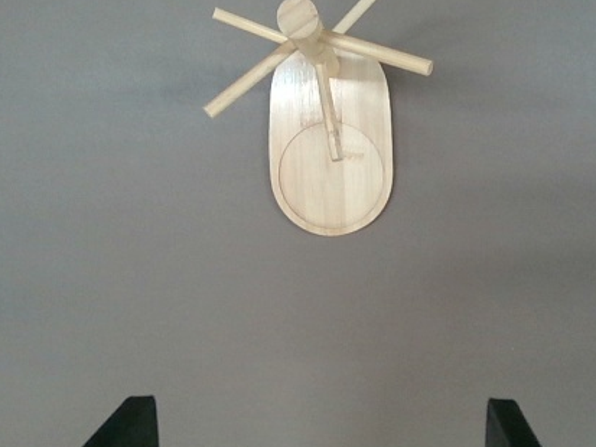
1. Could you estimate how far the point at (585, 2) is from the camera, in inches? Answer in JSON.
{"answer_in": 22.5}
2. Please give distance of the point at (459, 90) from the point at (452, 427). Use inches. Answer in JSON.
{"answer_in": 15.9}
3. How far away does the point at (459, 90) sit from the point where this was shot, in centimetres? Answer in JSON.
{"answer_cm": 60.2}
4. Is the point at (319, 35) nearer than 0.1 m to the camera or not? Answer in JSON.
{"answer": false}
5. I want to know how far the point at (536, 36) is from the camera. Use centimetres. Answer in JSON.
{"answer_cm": 58.3}
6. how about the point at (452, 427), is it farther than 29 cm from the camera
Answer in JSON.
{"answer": true}
